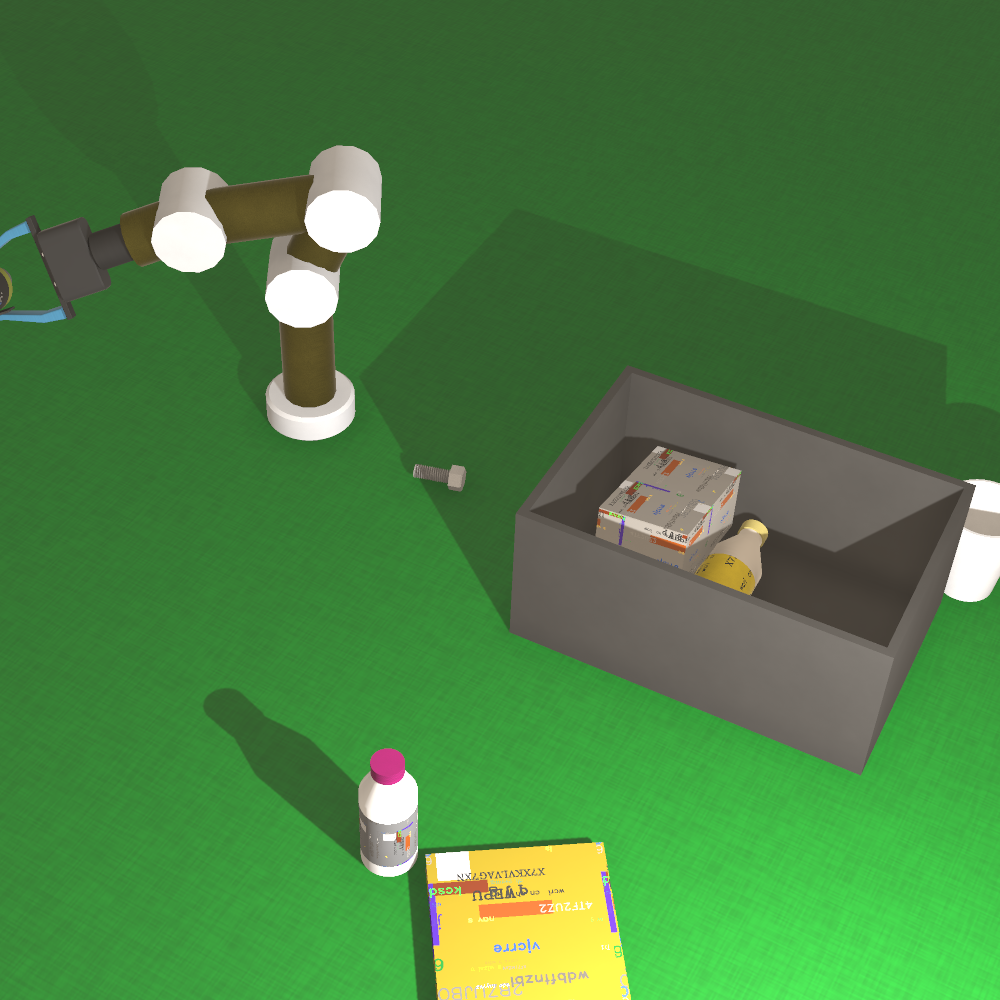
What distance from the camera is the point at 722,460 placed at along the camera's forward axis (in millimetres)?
1854

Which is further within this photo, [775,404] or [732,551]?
[775,404]

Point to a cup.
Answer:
[977, 549]

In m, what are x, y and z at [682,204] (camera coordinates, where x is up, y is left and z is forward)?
(0.403, -0.249, 2.374)

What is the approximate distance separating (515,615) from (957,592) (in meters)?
0.473

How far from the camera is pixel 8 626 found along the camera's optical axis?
177.8 centimetres

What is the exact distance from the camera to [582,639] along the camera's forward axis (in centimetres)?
174.6

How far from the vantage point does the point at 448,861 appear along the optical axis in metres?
1.562

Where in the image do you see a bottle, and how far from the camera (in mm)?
[388,815], 1511 mm

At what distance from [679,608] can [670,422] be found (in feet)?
0.908

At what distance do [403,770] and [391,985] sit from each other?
18.4 centimetres

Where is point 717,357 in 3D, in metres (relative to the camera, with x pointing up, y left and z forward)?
(0.175, -0.266, 2.134)

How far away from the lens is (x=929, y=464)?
2.003 meters

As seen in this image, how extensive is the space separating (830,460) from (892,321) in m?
0.480

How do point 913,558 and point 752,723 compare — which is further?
point 913,558

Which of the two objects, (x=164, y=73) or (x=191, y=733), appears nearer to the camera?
(x=191, y=733)

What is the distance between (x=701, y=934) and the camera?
60.64 inches

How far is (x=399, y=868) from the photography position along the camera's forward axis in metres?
1.569

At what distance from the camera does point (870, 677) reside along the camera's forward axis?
62.45 inches
